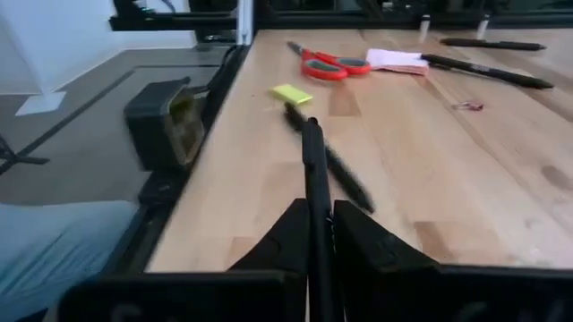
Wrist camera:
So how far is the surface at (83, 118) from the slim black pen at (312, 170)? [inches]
About 95.8 in.
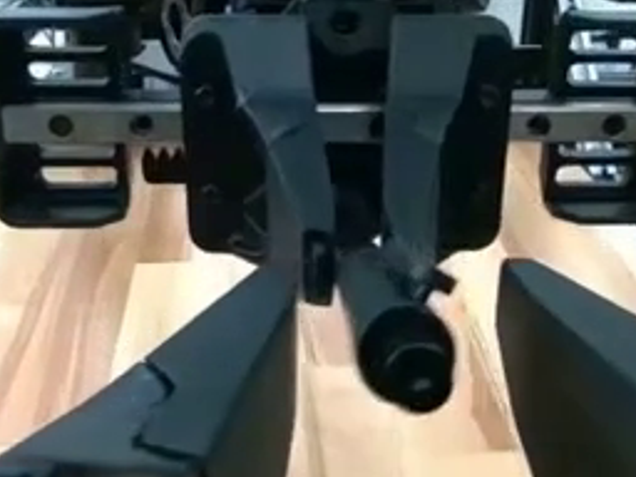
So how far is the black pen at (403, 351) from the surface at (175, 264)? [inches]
About 14.8 in.
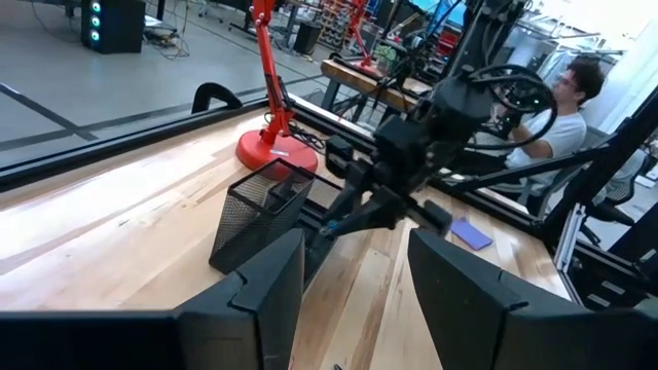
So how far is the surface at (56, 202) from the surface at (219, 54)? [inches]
About 170.7 in.
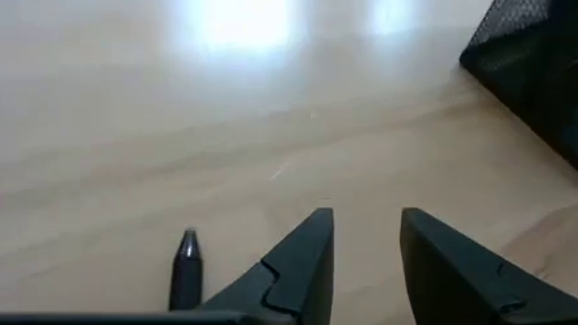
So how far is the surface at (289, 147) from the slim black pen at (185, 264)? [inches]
About 2.7 in.
